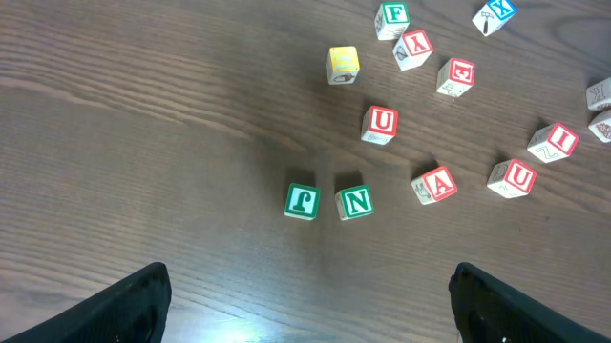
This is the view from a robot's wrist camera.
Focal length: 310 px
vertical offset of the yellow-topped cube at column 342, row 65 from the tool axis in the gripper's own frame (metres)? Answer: You'd move 0.027 metres up.
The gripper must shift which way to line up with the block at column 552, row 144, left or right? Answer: That's right.
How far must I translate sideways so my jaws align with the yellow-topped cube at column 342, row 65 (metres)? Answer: About 0.039 metres right, I think.
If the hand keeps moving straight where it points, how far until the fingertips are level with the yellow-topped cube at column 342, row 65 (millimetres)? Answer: The yellow-topped cube at column 342, row 65: 293 millimetres.
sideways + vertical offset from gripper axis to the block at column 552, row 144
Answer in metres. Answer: Move the gripper 0.276 metres right and 0.051 metres down.
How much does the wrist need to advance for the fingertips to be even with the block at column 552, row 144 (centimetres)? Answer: Close to 25.4 centimetres.
